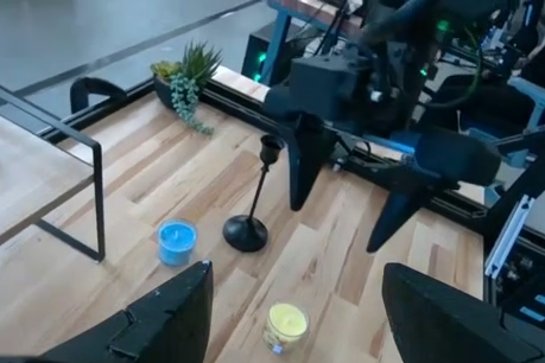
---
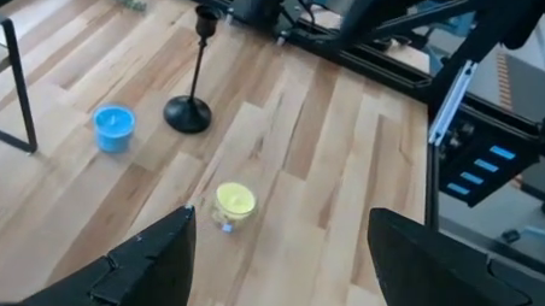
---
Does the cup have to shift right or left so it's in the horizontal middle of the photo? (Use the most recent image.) Right
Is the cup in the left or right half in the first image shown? Left
